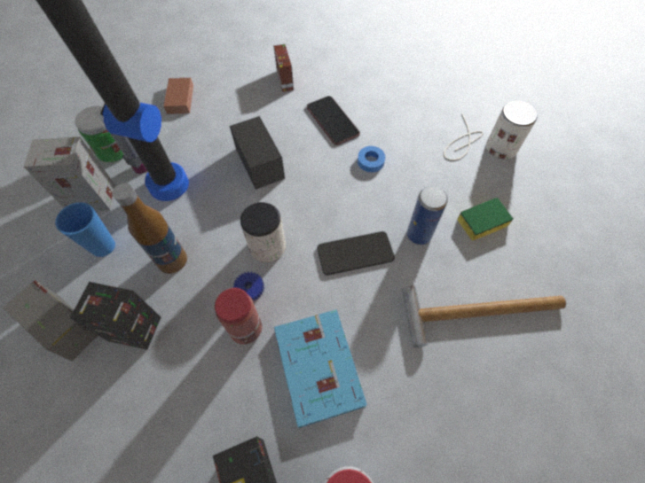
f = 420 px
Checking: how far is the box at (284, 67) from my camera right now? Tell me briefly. Roughly 100.8 cm.
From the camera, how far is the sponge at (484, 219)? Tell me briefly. Roughly 84.4 cm from the viewpoint.
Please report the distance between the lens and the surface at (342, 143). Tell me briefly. Maybe 98.0 cm.
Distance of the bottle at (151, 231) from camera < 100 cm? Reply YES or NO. YES
